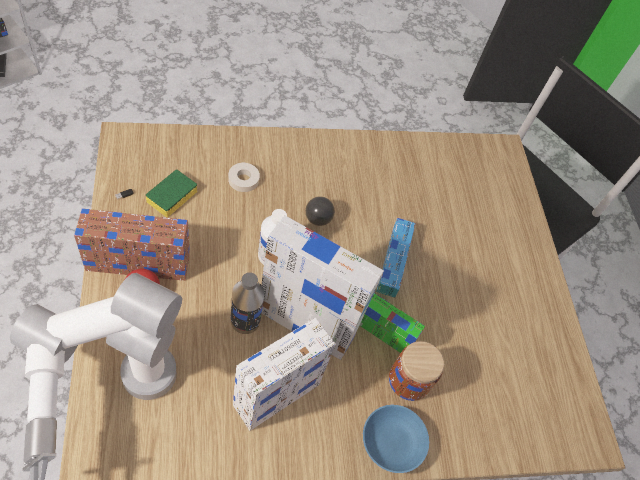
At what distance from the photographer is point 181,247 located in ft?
4.151

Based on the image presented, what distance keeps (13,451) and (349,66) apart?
2.165 m

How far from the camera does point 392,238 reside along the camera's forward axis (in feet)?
4.799

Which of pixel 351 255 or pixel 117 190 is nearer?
pixel 351 255

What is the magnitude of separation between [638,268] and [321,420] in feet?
6.626

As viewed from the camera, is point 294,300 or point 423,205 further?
point 423,205

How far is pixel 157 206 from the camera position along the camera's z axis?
1.443m

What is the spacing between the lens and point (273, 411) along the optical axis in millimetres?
1227

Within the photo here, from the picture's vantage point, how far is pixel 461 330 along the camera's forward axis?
1.407m

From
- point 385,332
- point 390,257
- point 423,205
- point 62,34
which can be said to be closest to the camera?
point 385,332

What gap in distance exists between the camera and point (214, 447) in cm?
120.6

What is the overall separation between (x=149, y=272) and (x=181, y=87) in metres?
1.815

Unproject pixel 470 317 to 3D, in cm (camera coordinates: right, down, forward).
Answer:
(32.7, 16.8, 142.8)

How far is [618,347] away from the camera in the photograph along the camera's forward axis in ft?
8.339

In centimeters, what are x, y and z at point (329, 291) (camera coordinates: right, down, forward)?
(1.7, 9.0, 115.2)

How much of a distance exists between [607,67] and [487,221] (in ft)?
5.956

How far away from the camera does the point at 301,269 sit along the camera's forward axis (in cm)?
114.6
